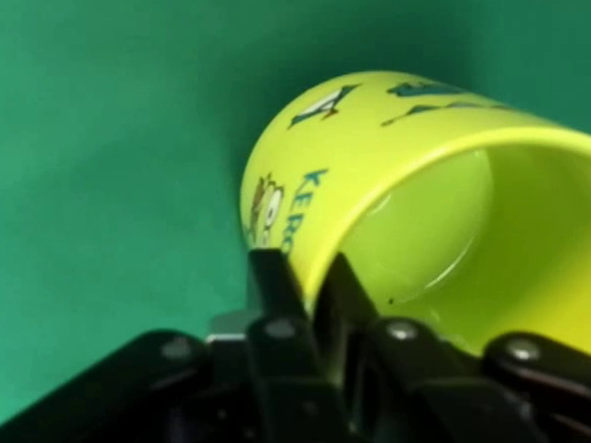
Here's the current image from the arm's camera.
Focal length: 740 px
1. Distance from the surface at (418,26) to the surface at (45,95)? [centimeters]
About 12.3 cm.
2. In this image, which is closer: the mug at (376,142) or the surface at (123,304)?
Going with the mug at (376,142).
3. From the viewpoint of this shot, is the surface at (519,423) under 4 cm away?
Nope
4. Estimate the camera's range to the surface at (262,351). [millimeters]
Depth: 122 mm.
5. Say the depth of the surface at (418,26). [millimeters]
It's 250 mm away.
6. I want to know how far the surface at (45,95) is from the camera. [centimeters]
Approximately 22.3 cm.
